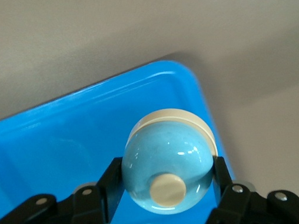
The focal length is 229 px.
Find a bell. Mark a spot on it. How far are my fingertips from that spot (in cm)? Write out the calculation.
Where the fingertips would meet: pixel (168, 166), depth ≈ 16.4 cm
Bell: pixel (167, 162), depth ≈ 12.5 cm
Ahead = object depth − fingertip depth = 12.5 − 16.4 = -3.9 cm
Right of the fingertips ≈ 0.2 cm
Down from the fingertips ≈ -1.7 cm
Total distance = √(ahead² + right² + down²) = √((-3.9)² + 0.2² + (-1.7)²) = 4.3 cm
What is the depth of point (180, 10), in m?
0.250
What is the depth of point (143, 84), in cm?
27.1
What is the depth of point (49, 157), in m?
0.297
